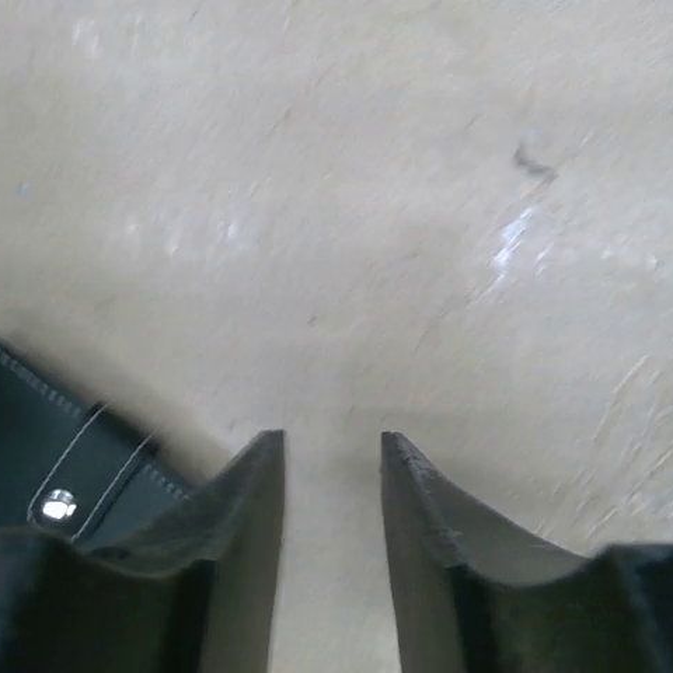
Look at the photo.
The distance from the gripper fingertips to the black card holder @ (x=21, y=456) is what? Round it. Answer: Approximately 4 inches.
